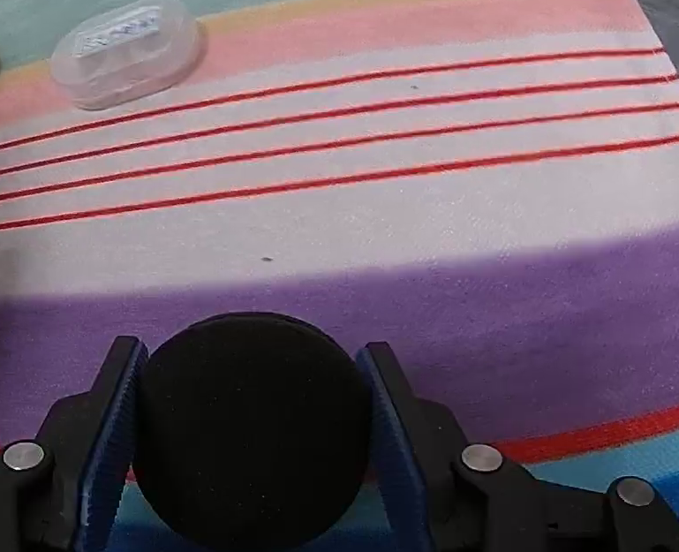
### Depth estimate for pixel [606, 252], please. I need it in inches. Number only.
5.5

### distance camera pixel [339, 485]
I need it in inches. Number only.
4.1

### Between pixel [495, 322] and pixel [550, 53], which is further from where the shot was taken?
pixel [550, 53]

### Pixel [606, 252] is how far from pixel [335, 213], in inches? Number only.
3.1

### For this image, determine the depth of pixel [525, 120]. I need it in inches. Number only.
6.2

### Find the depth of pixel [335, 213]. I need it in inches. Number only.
6.1

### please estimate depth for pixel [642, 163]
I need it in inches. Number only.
5.8

